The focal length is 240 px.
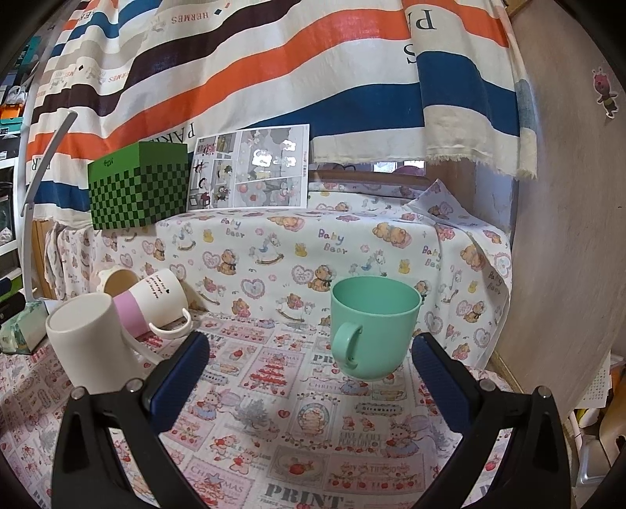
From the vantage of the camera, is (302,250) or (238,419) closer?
(238,419)

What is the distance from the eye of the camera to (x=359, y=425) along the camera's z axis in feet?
0.559

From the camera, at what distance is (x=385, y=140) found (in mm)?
270

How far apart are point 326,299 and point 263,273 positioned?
9.2 centimetres

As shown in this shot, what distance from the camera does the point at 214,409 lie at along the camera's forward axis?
0.180m

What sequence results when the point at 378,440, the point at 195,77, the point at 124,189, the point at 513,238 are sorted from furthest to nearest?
the point at 195,77, the point at 124,189, the point at 513,238, the point at 378,440

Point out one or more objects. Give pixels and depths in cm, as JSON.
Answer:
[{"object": "cup", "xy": [375, 327], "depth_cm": 19.1}]

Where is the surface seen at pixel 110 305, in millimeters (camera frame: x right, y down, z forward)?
(-153, 32, 134)

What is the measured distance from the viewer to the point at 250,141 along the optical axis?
1.258ft

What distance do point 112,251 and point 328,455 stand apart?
482 millimetres

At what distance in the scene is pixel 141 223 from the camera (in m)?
0.297

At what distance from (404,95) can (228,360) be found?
39.1 cm

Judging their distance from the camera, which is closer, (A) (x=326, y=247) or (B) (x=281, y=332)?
(A) (x=326, y=247)

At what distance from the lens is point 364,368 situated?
0.696 ft

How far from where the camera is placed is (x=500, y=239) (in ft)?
0.809

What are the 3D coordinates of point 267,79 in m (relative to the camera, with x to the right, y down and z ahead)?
(-0.080, -0.333, 0.336)

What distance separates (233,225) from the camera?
0.981 feet

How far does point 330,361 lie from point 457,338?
0.204 m
